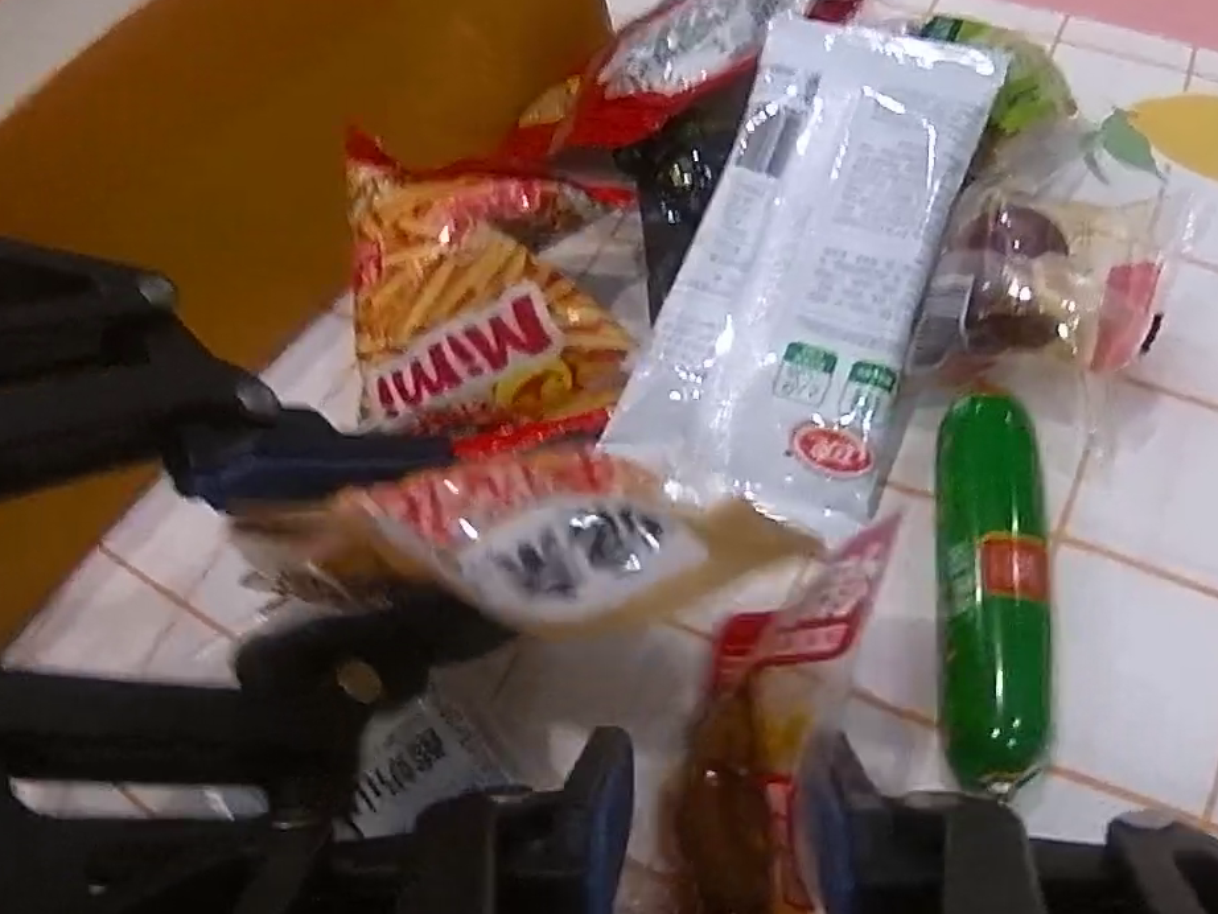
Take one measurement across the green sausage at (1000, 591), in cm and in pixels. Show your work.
Actual size ≈ 2.2 cm
Edges: (939, 593), (1051, 590)
Size in pixels = √((1051 − 939)² + (593 − 590)²) = 112 px
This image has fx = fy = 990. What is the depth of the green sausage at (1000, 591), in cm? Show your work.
Distance = focal length × actual size / size in pixels = 990 × 2.2 / 112 = 19.4 cm
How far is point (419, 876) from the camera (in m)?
0.077
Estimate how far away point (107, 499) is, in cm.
24.8
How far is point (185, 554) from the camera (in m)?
0.243
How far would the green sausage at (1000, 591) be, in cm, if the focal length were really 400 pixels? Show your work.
Distance = focal length × actual size / size in pixels = 400 × 2.2 / 112 = 7.9 cm
